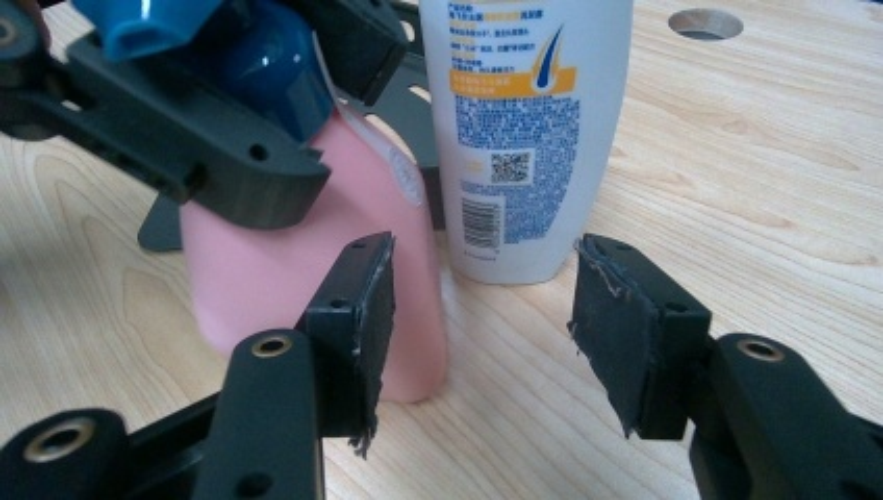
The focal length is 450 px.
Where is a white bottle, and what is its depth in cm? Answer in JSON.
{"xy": [525, 57], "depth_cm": 11.8}
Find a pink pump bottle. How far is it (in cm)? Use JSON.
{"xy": [255, 269], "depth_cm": 11.0}
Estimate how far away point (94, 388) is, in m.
0.19
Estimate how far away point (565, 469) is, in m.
0.15
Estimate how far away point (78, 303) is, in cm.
21.7
